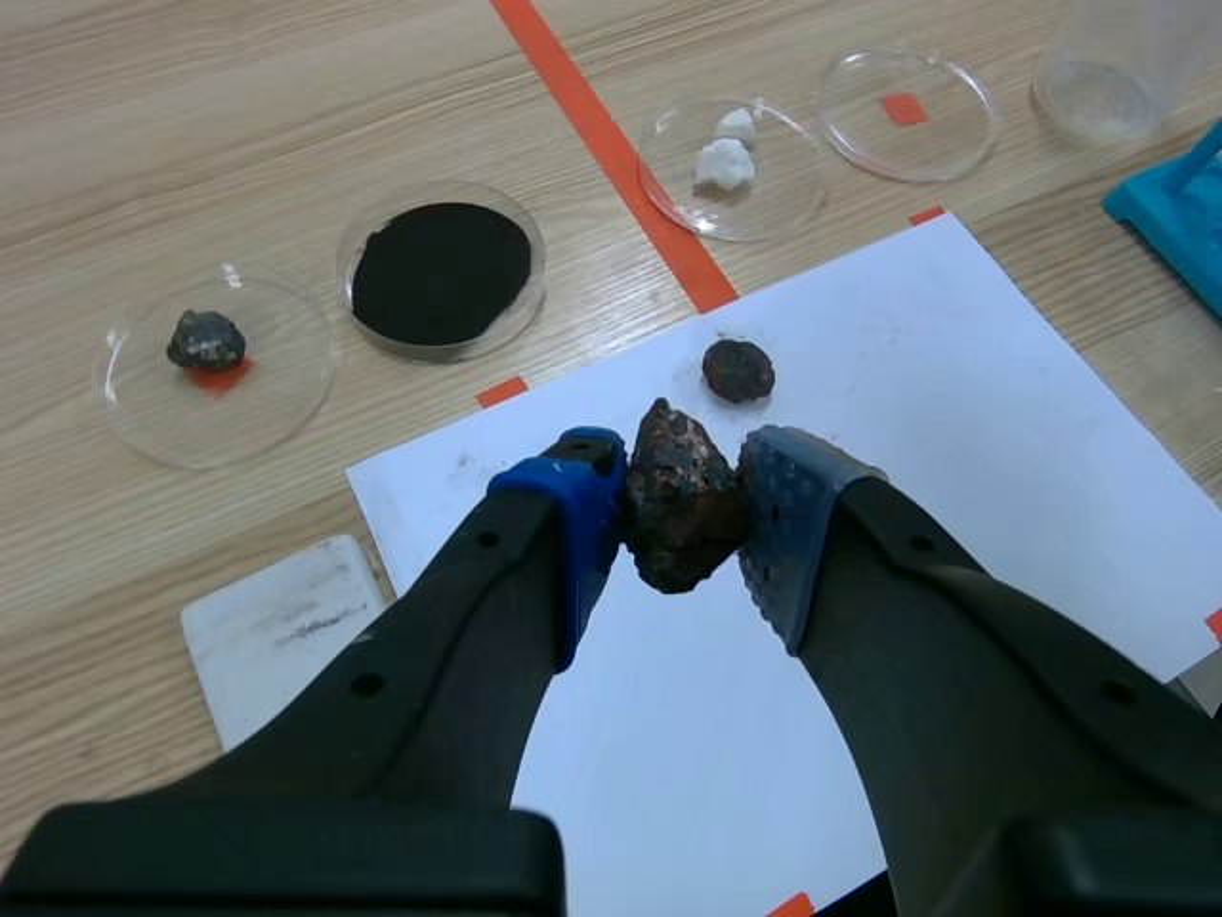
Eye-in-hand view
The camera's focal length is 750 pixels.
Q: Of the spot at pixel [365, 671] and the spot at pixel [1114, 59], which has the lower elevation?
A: spot at pixel [1114, 59]
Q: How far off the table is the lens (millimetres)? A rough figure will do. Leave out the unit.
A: 261
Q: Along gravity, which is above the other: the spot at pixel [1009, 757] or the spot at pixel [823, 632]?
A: spot at pixel [1009, 757]
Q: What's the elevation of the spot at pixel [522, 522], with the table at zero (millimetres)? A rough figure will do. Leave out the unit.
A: 162
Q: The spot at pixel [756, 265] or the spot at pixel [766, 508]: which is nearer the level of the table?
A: spot at pixel [756, 265]
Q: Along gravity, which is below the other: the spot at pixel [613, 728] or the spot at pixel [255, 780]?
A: spot at pixel [613, 728]
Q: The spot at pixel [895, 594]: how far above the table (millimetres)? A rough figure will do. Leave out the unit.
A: 168
